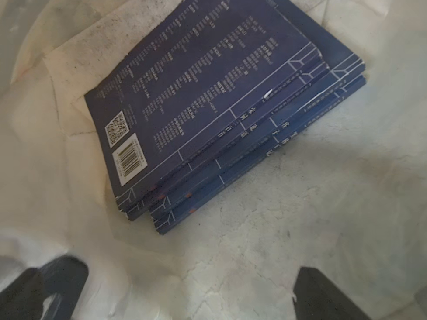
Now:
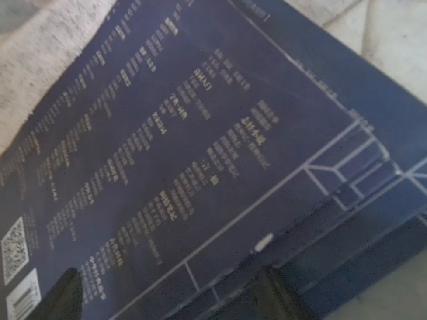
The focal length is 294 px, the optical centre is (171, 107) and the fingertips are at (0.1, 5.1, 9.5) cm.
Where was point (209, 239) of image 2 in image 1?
[241, 97]
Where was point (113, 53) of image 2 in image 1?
[186, 19]
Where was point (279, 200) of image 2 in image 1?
[275, 76]
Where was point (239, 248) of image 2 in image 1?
[256, 98]
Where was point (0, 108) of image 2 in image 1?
[105, 48]
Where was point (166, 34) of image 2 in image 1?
[221, 9]
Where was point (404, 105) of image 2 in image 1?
[333, 43]
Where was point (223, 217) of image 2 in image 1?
[249, 88]
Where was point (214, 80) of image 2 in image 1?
[248, 30]
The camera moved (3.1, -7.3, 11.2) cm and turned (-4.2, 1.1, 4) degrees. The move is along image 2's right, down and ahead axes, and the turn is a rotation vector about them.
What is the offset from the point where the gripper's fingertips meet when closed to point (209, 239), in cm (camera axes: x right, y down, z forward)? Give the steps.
Same point in image 1: (241, 97)
Lens distortion: small
Corrected for the turn = (241, 97) rotated by (4.2, -1.1, -4) degrees = (234, 71)
Shift in y = 71 - 239 = -168 px
Pixels from centre = 71 - 107 = -36 px
Depth = (focal length * move down - pixels from centre * move ahead) / shift = (294 * (-7.3) - (-36) * 11.2) / (-168) = (-2146.2 - (-403.2)) / (-168) = -1743 / (-168) = 10.4 cm
Right of the camera ~ 1.4 cm
Down from the camera ~ 4.4 cm
Offset = (right, down, depth) - fingertips = (1.4, 4.4, 10.4) - (0.1, 5.1, 9.5) = (1.3, -0.7, 0.9) cm
Between the fingers? maybe
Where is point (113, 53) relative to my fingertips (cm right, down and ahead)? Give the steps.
Same point in image 1: (186, 19)
Lens distortion: small, but non-square pixels can throw off triangulation
Depth ~ 14.8 cm
Right of the camera ~ -2.9 cm
Down from the camera ~ -2.5 cm
Offset = (right, down, depth) - fingertips = (-2.9, -2.5, 14.8) - (0.1, 5.1, 9.5) = (-3.0, -7.6, 5.3) cm
Between the fingers? no
